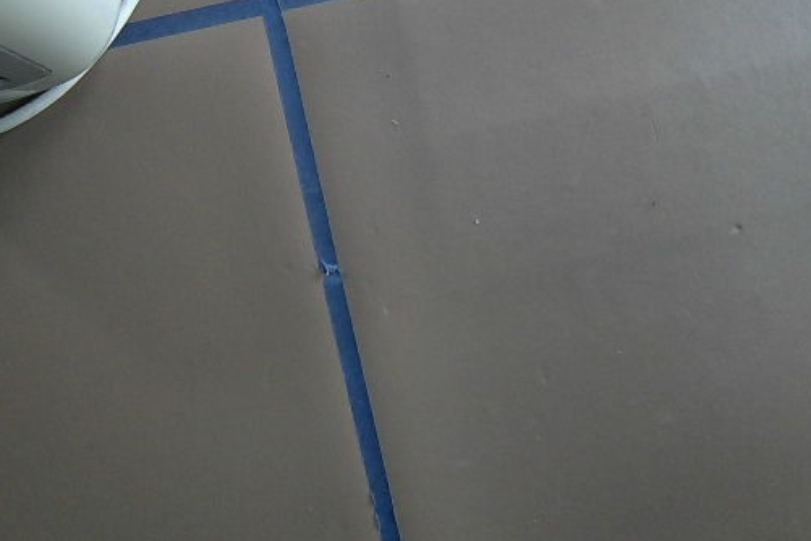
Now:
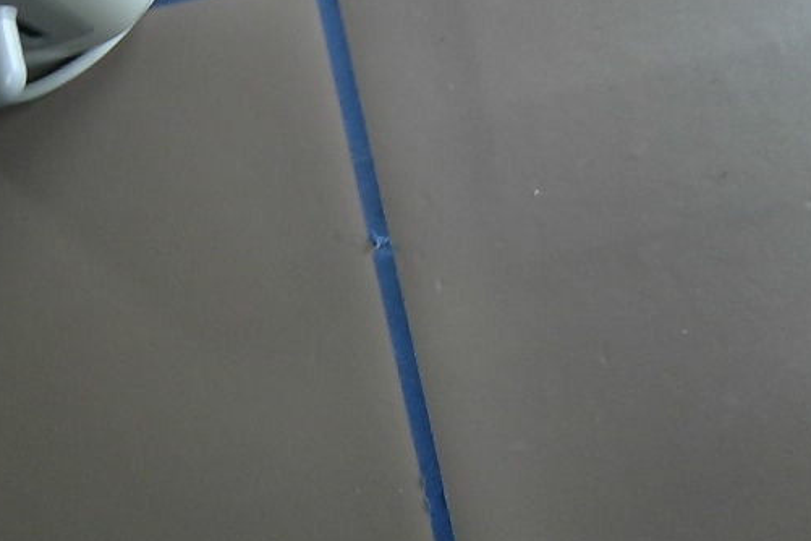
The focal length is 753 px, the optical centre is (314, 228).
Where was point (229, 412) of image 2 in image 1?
[186, 433]
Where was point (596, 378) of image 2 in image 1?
[537, 397]
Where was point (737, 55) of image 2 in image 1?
[664, 91]
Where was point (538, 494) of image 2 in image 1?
[484, 509]
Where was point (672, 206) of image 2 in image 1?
[606, 233]
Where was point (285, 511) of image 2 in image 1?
[241, 528]
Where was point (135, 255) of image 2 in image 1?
[95, 283]
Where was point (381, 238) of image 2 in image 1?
[330, 266]
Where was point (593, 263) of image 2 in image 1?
[532, 287]
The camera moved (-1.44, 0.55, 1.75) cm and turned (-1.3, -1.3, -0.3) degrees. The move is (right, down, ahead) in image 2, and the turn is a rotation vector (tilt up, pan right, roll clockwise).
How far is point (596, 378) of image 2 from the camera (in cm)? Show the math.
Same point in image 1: (537, 397)
Lens distortion: small
Corrected for the turn = (537, 397) rotated by (1.3, 1.3, 0.3) degrees = (554, 381)
Disparity in x = 554 - 596 = -42 px
Pixels from centre = 554 - 314 = 240 px
Depth = (focal length * move right - pixels from centre * move ahead) / disparity = (753 * (-1.44) - 240 * 1.75) / (-42) = (-1084.32 - 420) / (-42) = -1504.32 / (-42) = 35.8 cm
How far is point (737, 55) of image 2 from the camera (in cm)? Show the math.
Same point in image 1: (664, 91)
Lens distortion: small
Corrected for the turn = (664, 91) rotated by (1.3, 1.3, 0.3) degrees = (687, 74)
Disparity in x = 687 - 737 = -50 px
Pixels from centre = 687 - 314 = 373 px
Depth = (focal length * move right - pixels from centre * move ahead) / disparity = (753 * (-1.44) - 373 * 1.75) / (-50) = (-1084.32 - 652.75) / (-50) = -1737.07 / (-50) = 34.7 cm
